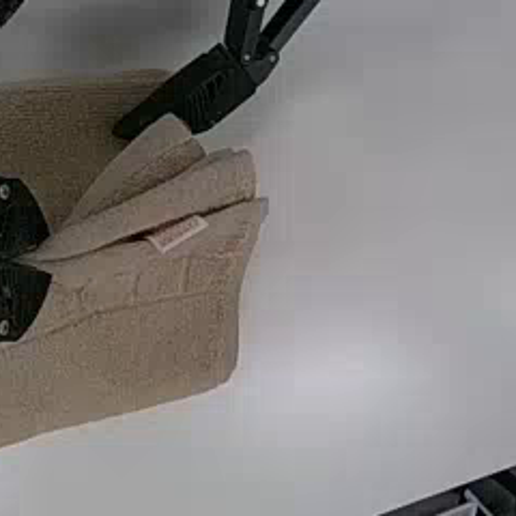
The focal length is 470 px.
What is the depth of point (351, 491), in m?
0.458
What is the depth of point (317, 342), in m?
0.390
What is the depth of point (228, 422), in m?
0.383
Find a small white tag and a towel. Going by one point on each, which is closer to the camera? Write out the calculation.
Small white tag: pixel (173, 235), depth ≈ 26.2 cm
Towel: pixel (125, 349), depth ≈ 30.1 cm
Depths: 26.2 < 30.1
Answer: small white tag
